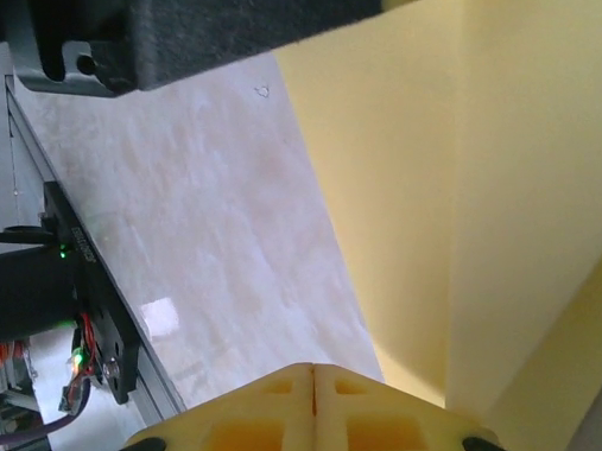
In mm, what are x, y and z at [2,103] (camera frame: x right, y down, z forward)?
(-347, -142, 541)

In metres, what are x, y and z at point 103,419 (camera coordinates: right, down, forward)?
(-0.167, 0.165, 0.401)

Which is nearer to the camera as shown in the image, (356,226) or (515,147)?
(515,147)

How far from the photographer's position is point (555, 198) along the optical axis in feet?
0.259

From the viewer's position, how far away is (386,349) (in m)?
0.119

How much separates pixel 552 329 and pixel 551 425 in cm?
1.9

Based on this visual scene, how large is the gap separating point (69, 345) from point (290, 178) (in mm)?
438

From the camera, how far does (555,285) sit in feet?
0.268

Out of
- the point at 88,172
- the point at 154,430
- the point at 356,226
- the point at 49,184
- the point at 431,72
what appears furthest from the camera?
the point at 49,184

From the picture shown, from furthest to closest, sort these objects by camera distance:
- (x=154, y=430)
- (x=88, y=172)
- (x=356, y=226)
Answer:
1. (x=88, y=172)
2. (x=356, y=226)
3. (x=154, y=430)

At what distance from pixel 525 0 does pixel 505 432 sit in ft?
0.269

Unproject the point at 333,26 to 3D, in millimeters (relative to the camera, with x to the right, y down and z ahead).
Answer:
(4, -25, 57)

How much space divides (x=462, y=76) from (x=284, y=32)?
4.6 centimetres

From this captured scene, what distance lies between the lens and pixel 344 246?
126 mm

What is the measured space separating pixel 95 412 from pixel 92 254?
6.89 inches

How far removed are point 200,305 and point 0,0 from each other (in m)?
0.158

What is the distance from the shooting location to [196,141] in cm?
18.3

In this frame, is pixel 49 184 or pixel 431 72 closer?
pixel 431 72

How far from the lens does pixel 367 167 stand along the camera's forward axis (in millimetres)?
114

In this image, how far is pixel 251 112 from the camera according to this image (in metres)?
0.150

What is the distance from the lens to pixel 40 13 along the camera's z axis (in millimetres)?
65

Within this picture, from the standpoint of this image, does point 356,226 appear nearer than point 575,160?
No

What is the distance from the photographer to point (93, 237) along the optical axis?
33.7 cm
